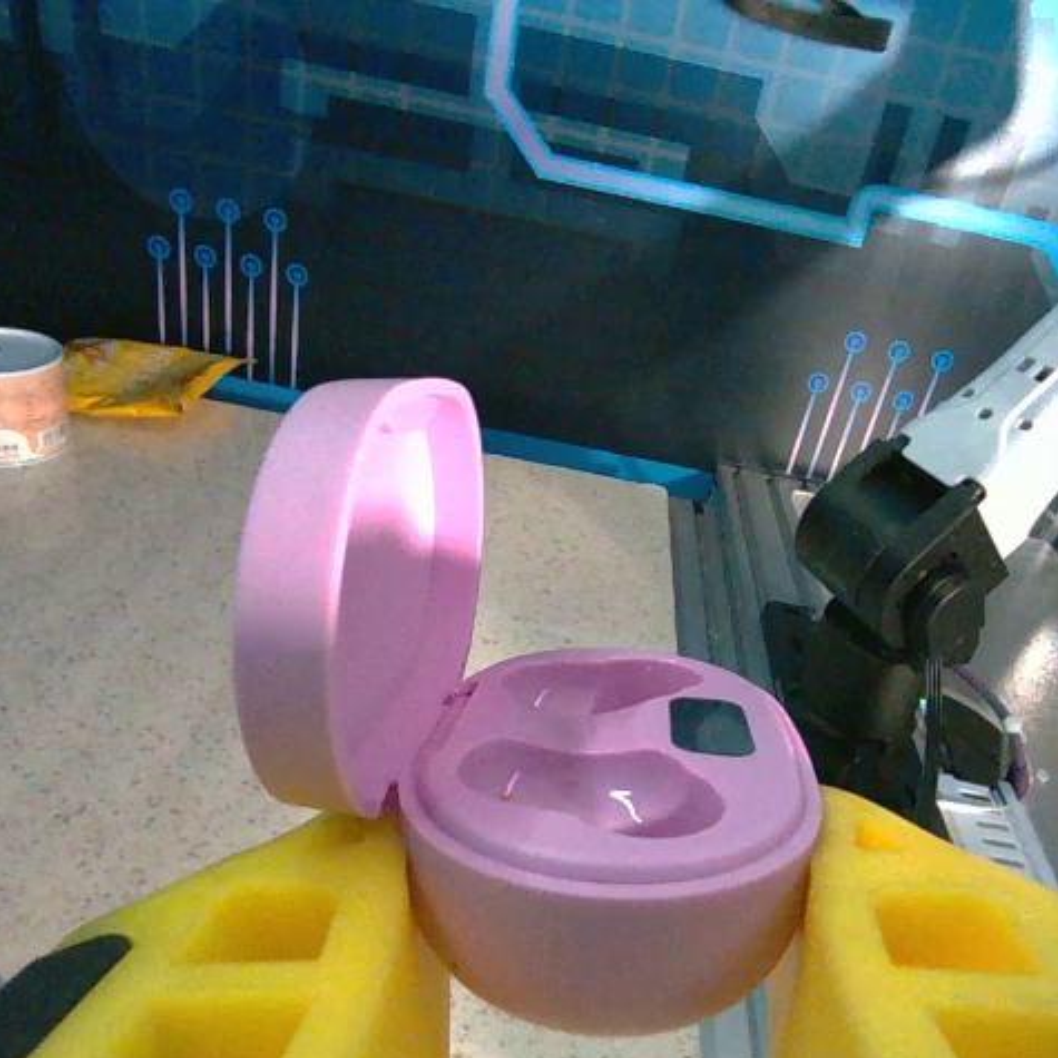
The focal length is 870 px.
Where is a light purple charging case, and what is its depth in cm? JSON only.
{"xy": [609, 874], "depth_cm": 7.1}
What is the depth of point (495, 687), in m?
0.100
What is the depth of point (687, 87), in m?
0.606
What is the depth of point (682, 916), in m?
0.071
